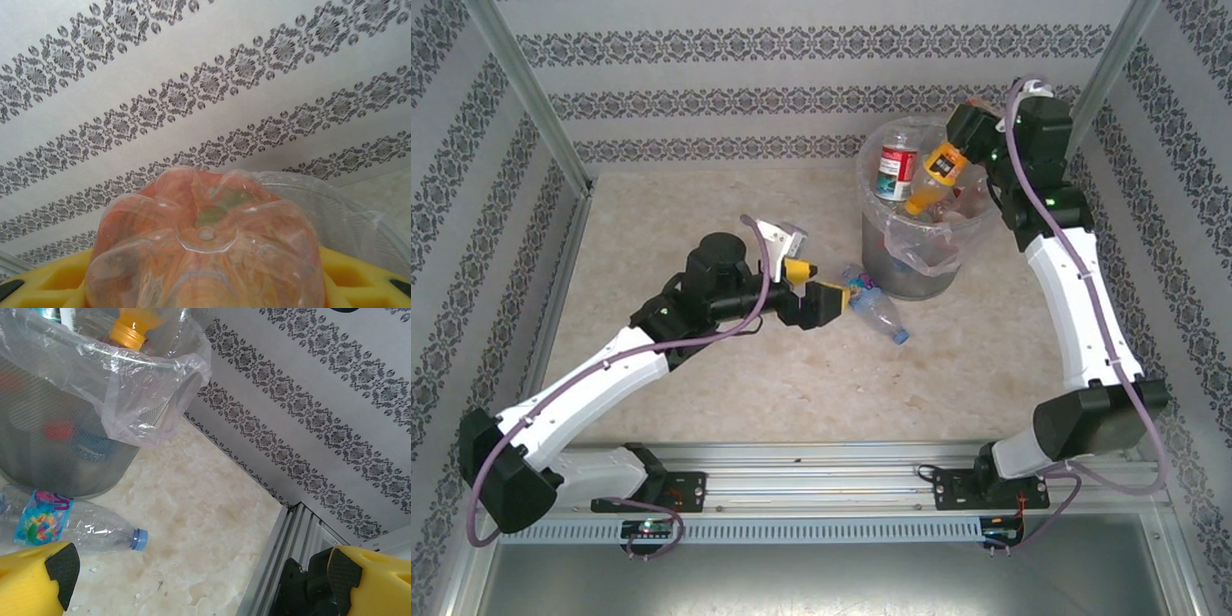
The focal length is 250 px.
Not the pixel distance, the real one: how far is the bag at (151, 392) from the bin at (58, 445)?
143 mm.
What's the depth of the bag at (151, 392) in this frame?
250 mm.
In terms of depth, which comes first from the camera: the point at (237, 584) or the bin at (58, 445)?
The bin at (58, 445).
